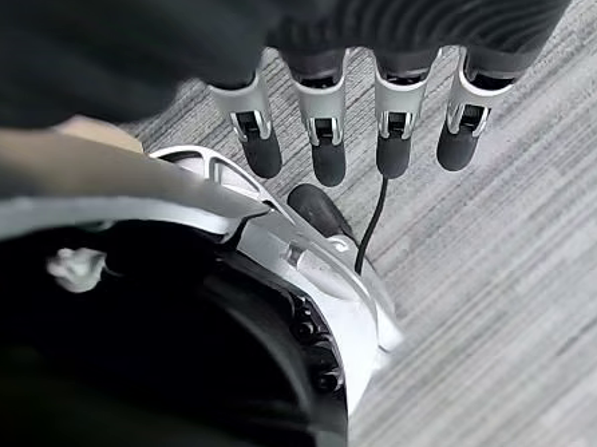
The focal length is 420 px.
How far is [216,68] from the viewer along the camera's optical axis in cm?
7.0

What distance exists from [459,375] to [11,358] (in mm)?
670

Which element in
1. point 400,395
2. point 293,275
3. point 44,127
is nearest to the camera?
point 44,127

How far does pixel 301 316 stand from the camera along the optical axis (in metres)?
0.111

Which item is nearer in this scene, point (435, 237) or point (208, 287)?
point (208, 287)

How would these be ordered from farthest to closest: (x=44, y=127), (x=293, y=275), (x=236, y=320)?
1. (x=293, y=275)
2. (x=236, y=320)
3. (x=44, y=127)

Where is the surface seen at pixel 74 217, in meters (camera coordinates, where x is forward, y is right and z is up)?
(0.089, -0.046, 0.001)

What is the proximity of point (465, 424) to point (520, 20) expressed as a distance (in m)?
0.696

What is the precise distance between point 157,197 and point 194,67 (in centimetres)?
4.5

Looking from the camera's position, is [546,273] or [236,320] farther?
[546,273]

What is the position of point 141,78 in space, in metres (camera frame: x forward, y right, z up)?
(0.063, -0.022, 0.020)

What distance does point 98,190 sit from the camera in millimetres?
93

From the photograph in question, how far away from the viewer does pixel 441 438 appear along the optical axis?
2.074 feet

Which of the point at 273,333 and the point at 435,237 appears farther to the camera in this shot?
the point at 435,237

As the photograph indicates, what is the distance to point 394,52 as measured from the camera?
8.9 cm

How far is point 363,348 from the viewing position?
19.9cm

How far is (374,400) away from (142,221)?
613 mm

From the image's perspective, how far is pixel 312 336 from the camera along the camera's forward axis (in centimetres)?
11.0

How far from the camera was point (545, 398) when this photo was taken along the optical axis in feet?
2.098

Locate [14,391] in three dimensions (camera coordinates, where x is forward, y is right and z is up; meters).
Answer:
(0.070, -0.048, -0.028)

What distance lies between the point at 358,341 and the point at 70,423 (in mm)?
143

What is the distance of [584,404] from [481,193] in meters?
0.383

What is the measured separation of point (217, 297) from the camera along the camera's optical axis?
0.330 ft
